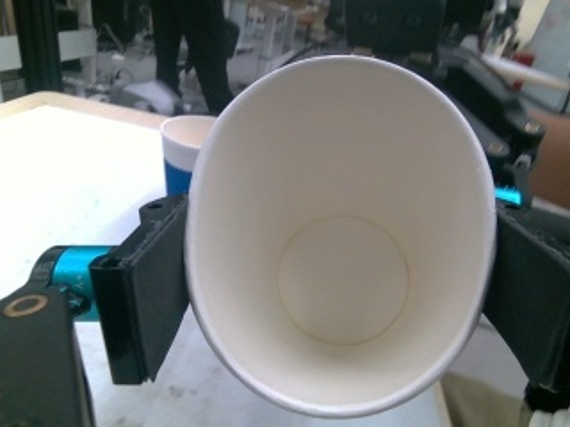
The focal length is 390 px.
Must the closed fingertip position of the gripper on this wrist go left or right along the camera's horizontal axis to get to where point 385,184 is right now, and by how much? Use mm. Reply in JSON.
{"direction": "right", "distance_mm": 18}

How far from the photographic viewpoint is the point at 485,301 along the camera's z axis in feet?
0.305

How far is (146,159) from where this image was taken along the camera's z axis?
474 millimetres

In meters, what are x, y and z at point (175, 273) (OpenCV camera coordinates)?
(-0.025, 0.013, 0.088)

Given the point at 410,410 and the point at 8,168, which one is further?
the point at 8,168

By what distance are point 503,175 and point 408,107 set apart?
66 mm

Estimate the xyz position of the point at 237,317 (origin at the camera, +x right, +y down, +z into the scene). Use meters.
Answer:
(-0.012, 0.027, 0.099)

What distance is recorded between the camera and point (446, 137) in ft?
0.308

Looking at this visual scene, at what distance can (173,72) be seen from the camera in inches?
91.38

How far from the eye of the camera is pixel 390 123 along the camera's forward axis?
0.336 ft

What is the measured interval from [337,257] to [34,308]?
9.3 centimetres

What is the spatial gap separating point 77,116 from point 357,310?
551 mm

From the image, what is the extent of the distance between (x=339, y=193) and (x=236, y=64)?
3.826 metres

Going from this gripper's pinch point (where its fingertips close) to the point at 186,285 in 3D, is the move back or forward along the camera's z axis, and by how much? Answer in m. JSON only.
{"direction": "back", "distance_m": 0.021}

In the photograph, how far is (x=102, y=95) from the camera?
2306 mm

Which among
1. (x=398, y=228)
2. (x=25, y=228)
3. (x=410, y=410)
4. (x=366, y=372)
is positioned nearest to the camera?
(x=366, y=372)

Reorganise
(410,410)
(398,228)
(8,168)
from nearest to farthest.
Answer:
(398,228) < (410,410) < (8,168)

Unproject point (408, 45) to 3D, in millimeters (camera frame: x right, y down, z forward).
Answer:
(54, -73, 165)

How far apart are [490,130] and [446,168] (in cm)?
7.4

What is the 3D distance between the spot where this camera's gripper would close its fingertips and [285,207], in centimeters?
2.0

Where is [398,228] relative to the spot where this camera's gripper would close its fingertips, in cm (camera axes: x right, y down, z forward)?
(2.4, -0.3, 0.9)

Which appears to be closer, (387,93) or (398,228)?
(387,93)

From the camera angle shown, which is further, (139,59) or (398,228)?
(139,59)

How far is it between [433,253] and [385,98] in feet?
0.144

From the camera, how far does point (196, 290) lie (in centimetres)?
9.1

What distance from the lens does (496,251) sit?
3.49 inches

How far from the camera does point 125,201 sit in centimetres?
38.4
